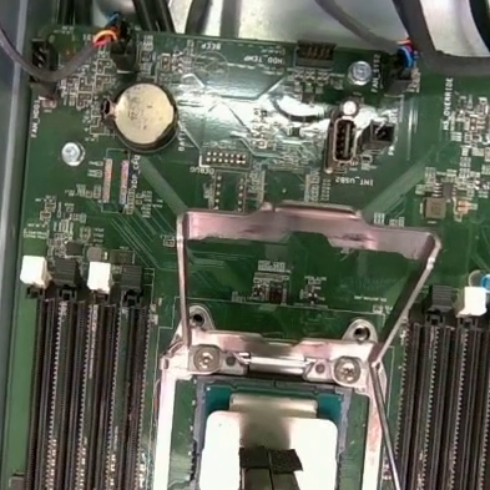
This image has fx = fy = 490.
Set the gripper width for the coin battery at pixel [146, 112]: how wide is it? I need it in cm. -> 2.1 centimeters.
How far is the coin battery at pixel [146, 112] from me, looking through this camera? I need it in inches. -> 6.3 inches.
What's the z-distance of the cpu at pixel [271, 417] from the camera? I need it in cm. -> 16.0 centimeters.
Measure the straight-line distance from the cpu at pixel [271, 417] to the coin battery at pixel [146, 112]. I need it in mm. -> 107 millimeters.
